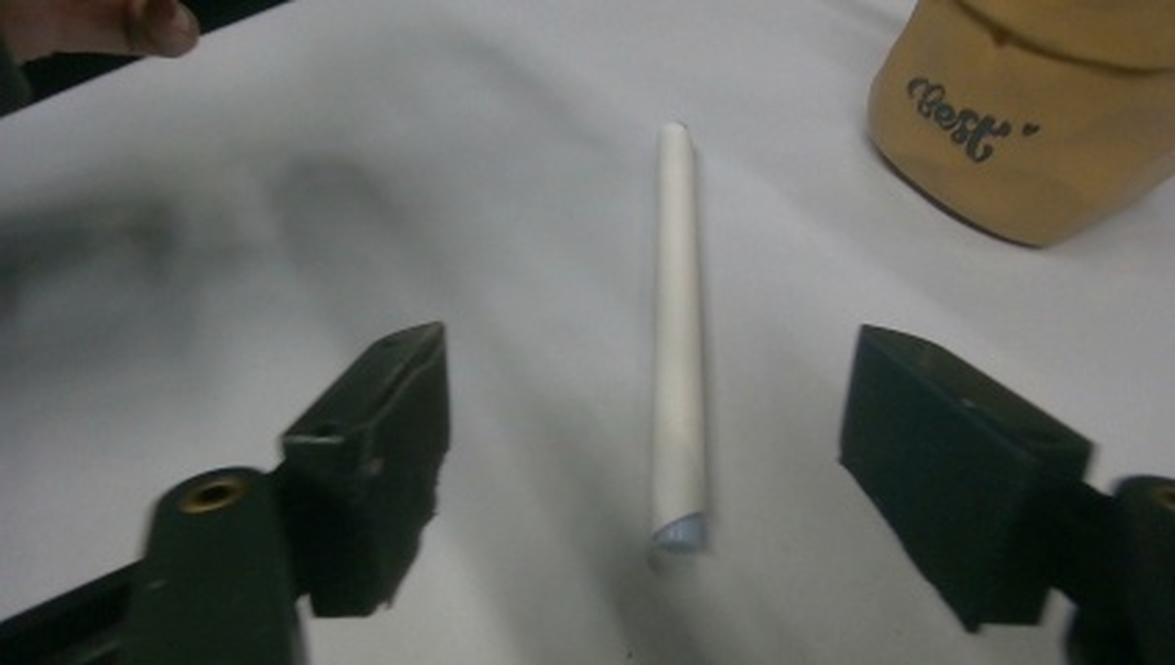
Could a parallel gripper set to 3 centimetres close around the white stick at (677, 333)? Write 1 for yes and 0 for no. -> 1
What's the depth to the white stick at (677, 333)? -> about 16.3 centimetres
